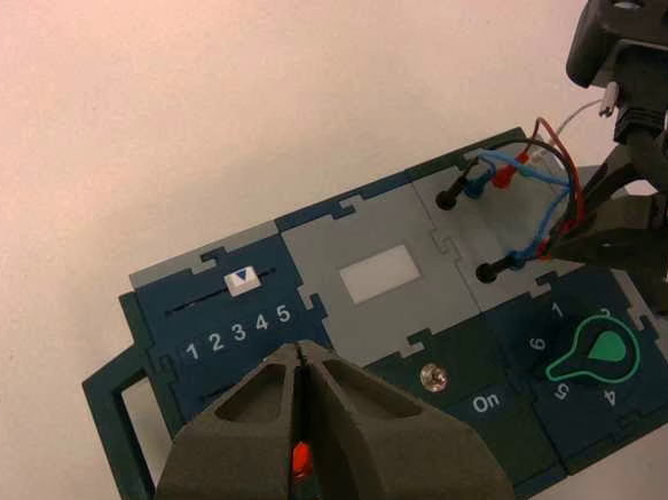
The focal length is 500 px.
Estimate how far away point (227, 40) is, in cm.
46.7
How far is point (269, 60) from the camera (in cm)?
46.5
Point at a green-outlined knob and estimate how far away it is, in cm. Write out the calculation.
Pixel: (602, 357)
Edges: (591, 379), (594, 314)
Apparent size = √((594 − 591)² + (379 − 314)²) = 65 px
Actual size ≈ 4.1 cm
Distance from the camera = focal length × actual size ÷ apparent size = 500 × 4.1 ÷ 65 = 31.5 cm
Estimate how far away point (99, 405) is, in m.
0.289
